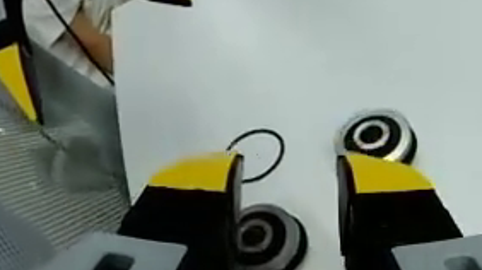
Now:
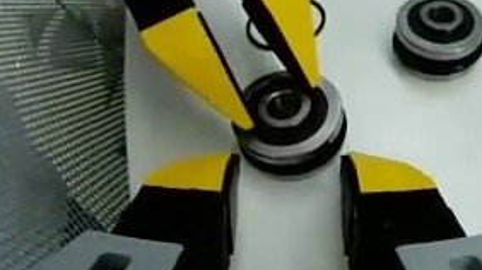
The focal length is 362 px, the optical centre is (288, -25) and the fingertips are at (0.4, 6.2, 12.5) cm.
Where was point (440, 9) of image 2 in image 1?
[371, 129]
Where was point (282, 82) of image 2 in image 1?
[250, 215]
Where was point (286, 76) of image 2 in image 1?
[251, 211]
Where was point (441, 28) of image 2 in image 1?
[373, 147]
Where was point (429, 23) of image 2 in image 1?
[363, 145]
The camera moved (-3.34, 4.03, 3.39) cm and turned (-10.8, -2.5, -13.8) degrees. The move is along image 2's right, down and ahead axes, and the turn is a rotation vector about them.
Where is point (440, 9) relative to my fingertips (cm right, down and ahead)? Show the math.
Match in image 1: (371, 129)
Lens distortion: significant, but it mostly cancels in the depth
Corrected for the turn = (371, 129) rotated by (10.8, 2.5, 13.8) degrees = (353, 71)
Shift in x = 353 − 440 = -87 px
Pixels from centre = 353 − 288 = 65 px
Depth = (focal length × move right − pixels from centre × move ahead) / shift = (362 × (-3.34) − 65 × 3.39) / (-87) = (-1209.08 − 220.35) / (-87) = -1429.43 / (-87) = 16.4 cm
Right of the camera ≈ 7.3 cm
Down from the camera ≈ 1.6 cm
Offset = (right, down, depth) − fingertips = (7.3, 1.6, 16.4) − (0.4, 6.2, 12.5) = (6.9, -4.6, 3.9) cm
Between the fingers? no
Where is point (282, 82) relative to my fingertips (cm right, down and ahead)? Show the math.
Match in image 1: (250, 215)
Lens distortion: too large to triangulate
Depth by eye ≈ 13.6 cm
Right of the camera ≈ -0.2 cm
Down from the camera ≈ 4.2 cm
Offset = (right, down, depth) − fingertips = (-0.2, 4.2, 13.6) − (0.4, 6.2, 12.5) = (-0.6, -2.0, 1.1) cm
Between the fingers? no
